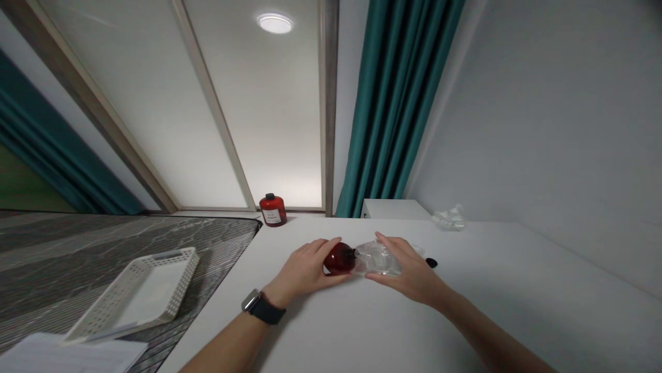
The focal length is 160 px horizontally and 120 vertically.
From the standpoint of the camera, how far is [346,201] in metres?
1.384

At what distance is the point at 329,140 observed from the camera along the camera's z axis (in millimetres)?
1180

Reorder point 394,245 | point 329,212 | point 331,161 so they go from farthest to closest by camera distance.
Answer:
point 329,212
point 331,161
point 394,245

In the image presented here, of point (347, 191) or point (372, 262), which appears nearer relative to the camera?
point (372, 262)

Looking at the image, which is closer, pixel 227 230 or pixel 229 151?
pixel 227 230

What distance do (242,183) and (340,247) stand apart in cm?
161.1

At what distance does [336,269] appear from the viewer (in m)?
0.303

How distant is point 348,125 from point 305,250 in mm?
1193

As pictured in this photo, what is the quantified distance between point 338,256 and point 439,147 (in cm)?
124.1

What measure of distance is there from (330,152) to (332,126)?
0.229 m

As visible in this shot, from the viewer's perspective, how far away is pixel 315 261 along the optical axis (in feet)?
0.949

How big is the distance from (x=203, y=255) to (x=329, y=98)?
4.178 ft

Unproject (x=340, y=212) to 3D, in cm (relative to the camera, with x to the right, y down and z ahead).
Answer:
(9.5, 28.7, 151.0)

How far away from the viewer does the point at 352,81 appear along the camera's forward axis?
39.64 inches

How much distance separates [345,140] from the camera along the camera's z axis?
1263 mm

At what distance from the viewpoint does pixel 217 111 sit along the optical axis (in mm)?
1176

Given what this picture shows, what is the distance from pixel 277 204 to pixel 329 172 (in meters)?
0.873

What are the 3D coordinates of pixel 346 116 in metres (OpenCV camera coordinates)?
(0.115, -0.677, 1.149)

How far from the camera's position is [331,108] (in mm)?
1044

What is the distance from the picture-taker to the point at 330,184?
1407 mm

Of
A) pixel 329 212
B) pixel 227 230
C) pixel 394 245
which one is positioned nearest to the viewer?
pixel 394 245

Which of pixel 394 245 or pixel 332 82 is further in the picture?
pixel 332 82

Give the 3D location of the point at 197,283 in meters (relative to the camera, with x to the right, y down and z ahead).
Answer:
(-0.447, 0.419, 0.547)
